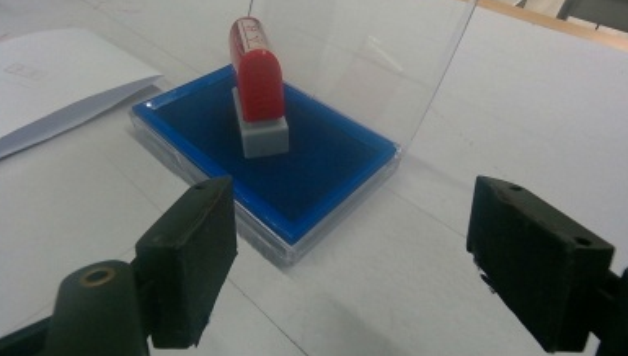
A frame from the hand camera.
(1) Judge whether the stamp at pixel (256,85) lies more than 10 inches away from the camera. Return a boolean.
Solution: False
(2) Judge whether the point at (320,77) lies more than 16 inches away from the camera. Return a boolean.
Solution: False
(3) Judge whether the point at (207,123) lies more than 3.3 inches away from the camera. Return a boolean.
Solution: True
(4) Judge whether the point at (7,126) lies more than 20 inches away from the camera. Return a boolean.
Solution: False
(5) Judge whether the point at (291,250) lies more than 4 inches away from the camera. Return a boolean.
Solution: True
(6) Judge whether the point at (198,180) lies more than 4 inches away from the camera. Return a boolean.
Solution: True
